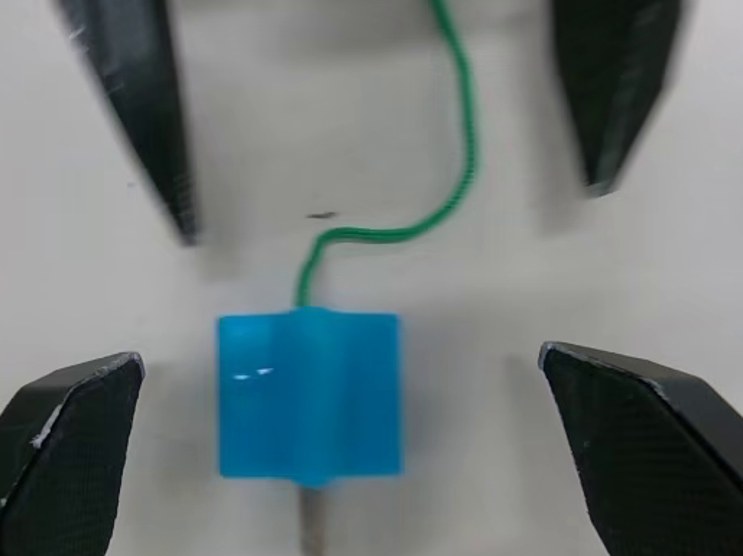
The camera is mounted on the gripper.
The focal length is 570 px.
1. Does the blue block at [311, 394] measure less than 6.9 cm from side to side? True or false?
True.
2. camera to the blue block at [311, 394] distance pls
It's 97 mm away.
